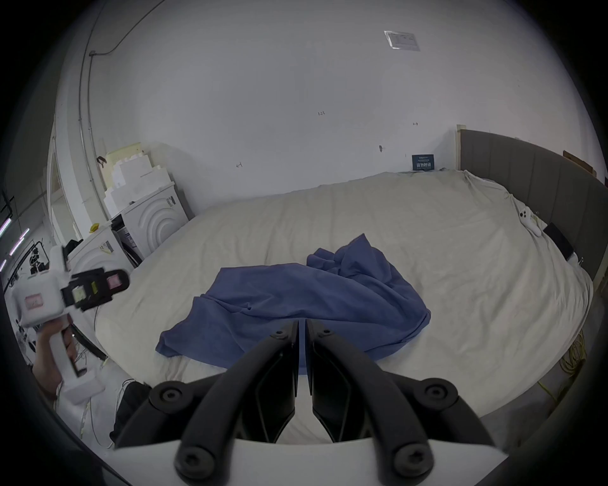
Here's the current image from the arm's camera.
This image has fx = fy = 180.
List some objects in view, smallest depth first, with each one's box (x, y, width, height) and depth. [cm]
- blue cloth: [156, 234, 274, 140], 30.4 cm
- black rectangular object: [412, 154, 23, 17], 99.2 cm

